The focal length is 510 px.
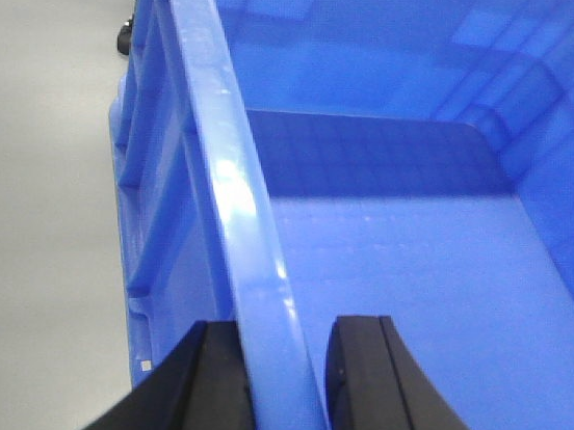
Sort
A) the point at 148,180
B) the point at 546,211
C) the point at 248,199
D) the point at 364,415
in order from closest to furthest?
1. the point at 364,415
2. the point at 248,199
3. the point at 148,180
4. the point at 546,211

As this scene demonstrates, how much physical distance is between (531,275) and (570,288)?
0.032 metres

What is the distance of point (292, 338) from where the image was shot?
0.356 feet

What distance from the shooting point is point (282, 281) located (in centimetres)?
11.0

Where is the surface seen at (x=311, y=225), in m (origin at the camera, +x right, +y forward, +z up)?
(0.016, 0.337, -0.007)

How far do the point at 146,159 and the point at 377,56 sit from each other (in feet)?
0.565

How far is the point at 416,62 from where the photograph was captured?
1.200 feet

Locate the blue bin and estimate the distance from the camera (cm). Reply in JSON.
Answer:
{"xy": [409, 277], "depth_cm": 34.1}

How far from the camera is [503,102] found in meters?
0.417

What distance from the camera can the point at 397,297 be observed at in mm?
330

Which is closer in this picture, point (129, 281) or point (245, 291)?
point (245, 291)

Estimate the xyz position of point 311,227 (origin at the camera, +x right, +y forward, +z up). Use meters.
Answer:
(0.016, 0.337, -0.008)

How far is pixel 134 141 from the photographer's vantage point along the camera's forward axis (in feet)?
0.951

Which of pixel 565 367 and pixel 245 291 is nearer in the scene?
pixel 245 291

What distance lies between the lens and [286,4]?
0.949ft

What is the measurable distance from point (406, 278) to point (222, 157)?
0.250m

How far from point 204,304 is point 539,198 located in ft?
1.139

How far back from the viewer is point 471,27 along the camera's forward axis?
1.144ft
